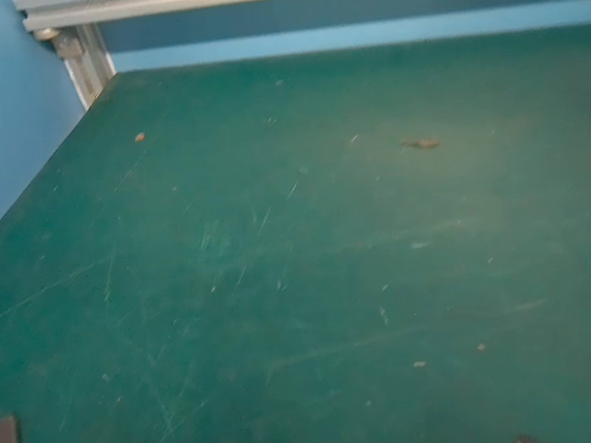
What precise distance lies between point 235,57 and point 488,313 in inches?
13.13

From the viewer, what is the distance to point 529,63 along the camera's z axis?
354mm

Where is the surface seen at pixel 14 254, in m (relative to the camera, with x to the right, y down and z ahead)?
(-0.179, 0.019, 0.293)

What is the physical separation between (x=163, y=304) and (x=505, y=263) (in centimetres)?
17.1

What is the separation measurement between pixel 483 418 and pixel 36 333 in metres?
0.215

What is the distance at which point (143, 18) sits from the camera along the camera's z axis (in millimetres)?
445

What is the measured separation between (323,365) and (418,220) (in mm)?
94

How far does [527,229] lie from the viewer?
24.9cm

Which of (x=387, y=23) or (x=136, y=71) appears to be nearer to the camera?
(x=387, y=23)

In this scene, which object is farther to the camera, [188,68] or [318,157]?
[188,68]

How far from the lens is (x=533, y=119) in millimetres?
310

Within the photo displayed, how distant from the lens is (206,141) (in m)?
0.345

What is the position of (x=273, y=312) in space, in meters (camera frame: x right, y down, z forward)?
(-0.011, 0.041, 0.236)

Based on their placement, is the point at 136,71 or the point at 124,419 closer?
the point at 124,419

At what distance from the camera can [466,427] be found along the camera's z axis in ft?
0.624

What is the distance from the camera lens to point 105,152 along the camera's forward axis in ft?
1.170

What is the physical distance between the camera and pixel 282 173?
30.6 centimetres

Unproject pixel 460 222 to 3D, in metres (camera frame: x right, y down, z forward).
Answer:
(0.086, 0.000, 0.257)

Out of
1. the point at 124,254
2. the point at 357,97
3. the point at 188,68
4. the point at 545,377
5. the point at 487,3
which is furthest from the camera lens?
the point at 188,68

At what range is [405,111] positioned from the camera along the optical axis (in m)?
0.335

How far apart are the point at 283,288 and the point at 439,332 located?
7.5 centimetres

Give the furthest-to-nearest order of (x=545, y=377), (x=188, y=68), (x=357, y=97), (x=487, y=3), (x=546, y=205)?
(x=188, y=68) → (x=487, y=3) → (x=357, y=97) → (x=546, y=205) → (x=545, y=377)

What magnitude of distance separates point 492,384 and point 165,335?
0.482ft
